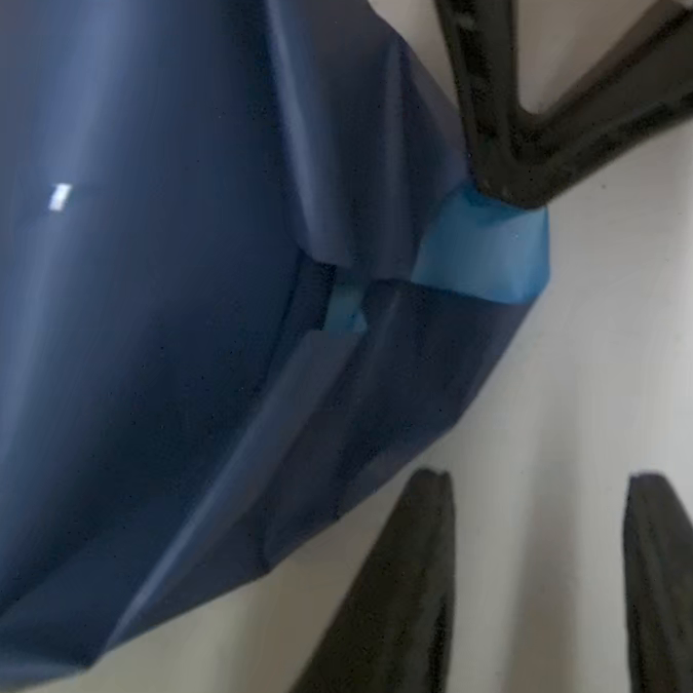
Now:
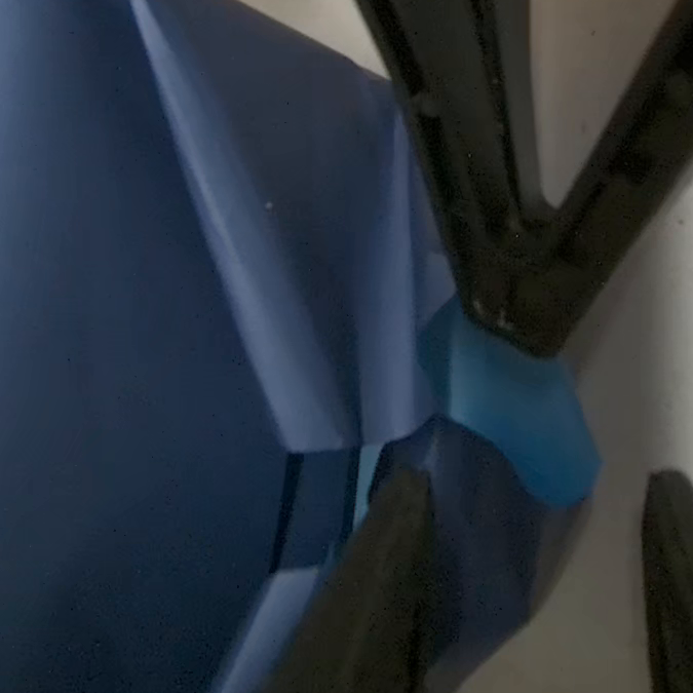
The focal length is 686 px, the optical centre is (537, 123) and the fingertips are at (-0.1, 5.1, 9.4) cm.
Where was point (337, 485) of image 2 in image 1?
[343, 289]
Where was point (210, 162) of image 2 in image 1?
[290, 41]
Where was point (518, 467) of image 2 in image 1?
[479, 289]
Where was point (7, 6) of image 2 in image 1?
out of view
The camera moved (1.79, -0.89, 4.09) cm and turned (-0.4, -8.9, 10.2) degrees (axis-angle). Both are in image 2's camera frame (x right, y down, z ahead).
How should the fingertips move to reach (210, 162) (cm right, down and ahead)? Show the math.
Match in image 1: (290, 41)
Lens distortion: small
Corrected for the turn = (290, 41) rotated by (0.4, 8.9, -10.2) degrees = (394, 74)
Parallax in x = 394 - 210 = 184 px
Pixels from centre = 394 - 537 = -143 px
Depth = (focal length · move right - pixels from centre · move ahead) / parallax = (686 · 1.79 - (-143) · 4.09) / 184 = (1227.94 - (-584.87)) / 184 = 1812.81 / 184 = 9.9 cm
Right of the camera = (x - centre x) · depth / focal length = (210 - 537) · 9.9 / 686 = -4.7 cm
Down from the camera = (y - centre y) · depth / focal length = (162 - 123) · 9.9 / 686 = 0.6 cm
From the fingertips = (right, down, depth) - fingertips = (-4.7, 0.6, 9.9) - (-0.1, 5.1, 9.4) = (-4.6, -4.5, 0.5) cm
If I closed now, would that point be between the fingertips? no
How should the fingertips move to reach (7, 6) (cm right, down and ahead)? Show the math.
Match in image 1: out of view, so can't triangulate
Estimated depth ≈ 8.6 cm
Right of the camera = (x - centre x) · depth / focal length = (7 - 537) · 8.6 / 686 = -6.6 cm
Down from the camera = (y - centre y) · depth / focal length = (6 - 123) · 8.6 / 686 = -1.5 cm
From the fingertips = (right, down, depth) - fingertips = (-6.6, -1.5, 8.6) - (-0.1, 5.1, 9.4) = (-6.5, -6.6, -0.8) cm
If I closed now, would that point be between the fingertips? no
